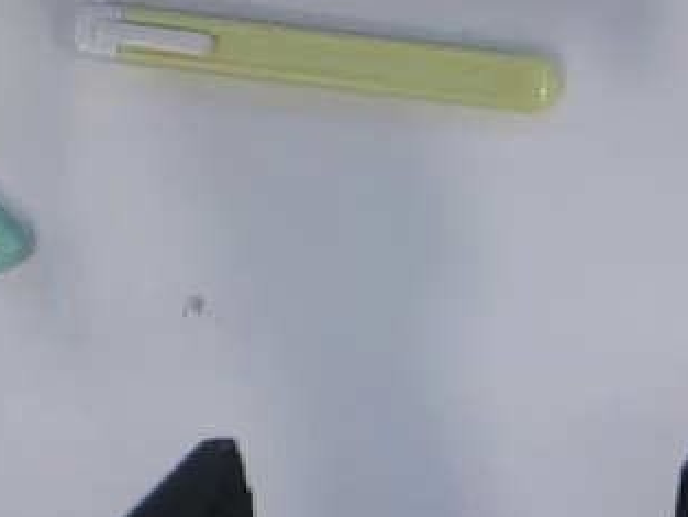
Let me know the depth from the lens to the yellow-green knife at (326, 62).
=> 28.7 centimetres.
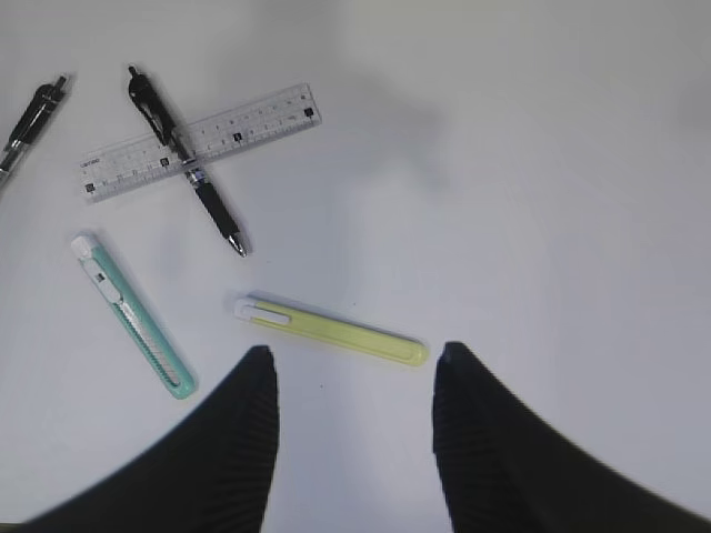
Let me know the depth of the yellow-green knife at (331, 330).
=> 35.4 centimetres.
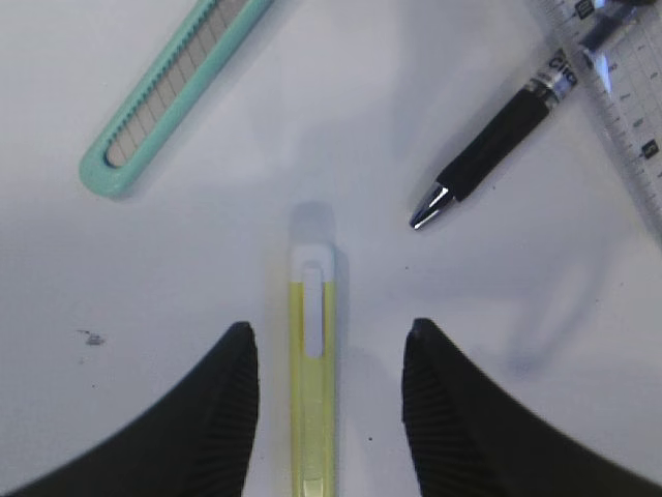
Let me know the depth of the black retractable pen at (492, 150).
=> 15.9 centimetres.
